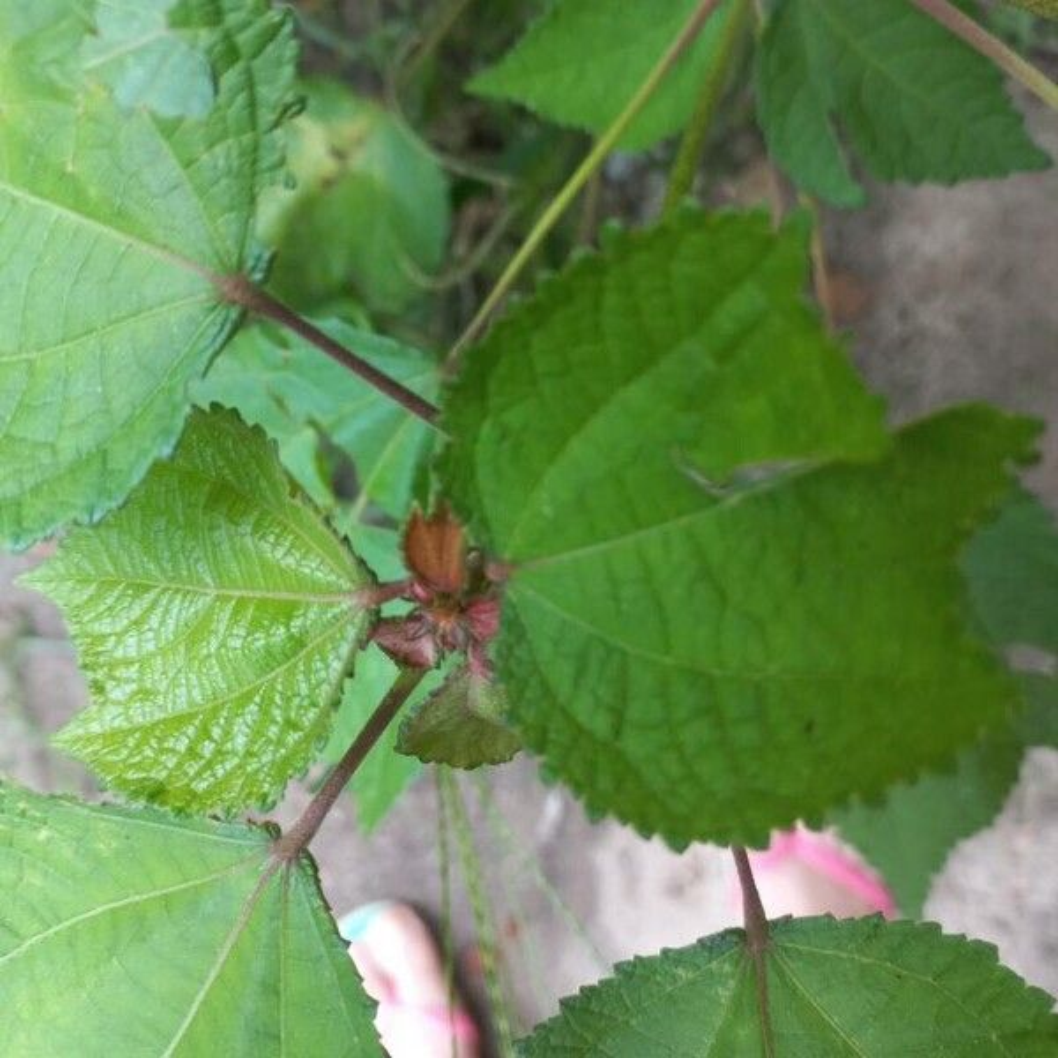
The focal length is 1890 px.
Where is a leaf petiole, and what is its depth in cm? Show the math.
Location: (321, 342)
Edge pixels: (221, 277), (436, 417)
Size in pixels = √((436 − 221)² + (417 − 277)²) = 257 px
True size ≈ 5.8 cm
Depth = focal length × true size / size in pixels = 1890 × 5.8 / 257 = 42.7 cm
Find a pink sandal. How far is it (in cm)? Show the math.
Location: (826, 870)
Edge pixels: (752, 852), (894, 900)
Size in pixels = √((894 − 752)² + (900 − 852)²) = 150 px
True size ≈ 7.0 cm
Depth = focal length × true size / size in pixels = 1890 × 7.0 / 150 = 88.2 cm
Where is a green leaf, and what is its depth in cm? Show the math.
Location: (722, 549)
Edge pixels: (579, 263), (843, 797)
Size in pixels = √((843 − 579)² + (797 − 263)²) = 596 px
True size ≈ 11.4 cm
Depth = focal length × true size / size in pixels = 1890 × 11.4 / 596 = 36.2 cm
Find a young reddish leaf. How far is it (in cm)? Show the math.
Location: (436, 551)
Edge pixels: (420, 510), (450, 593)
Size in pixels = √((450 − 420)² + (593 − 510)²) = 88 px
True size ≈ 1.9 cm
Depth = focal length × true size / size in pixels = 1890 × 1.9 / 88 = 40.8 cm
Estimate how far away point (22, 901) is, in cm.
43.8
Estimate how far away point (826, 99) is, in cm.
56.1
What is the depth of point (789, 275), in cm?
34.1
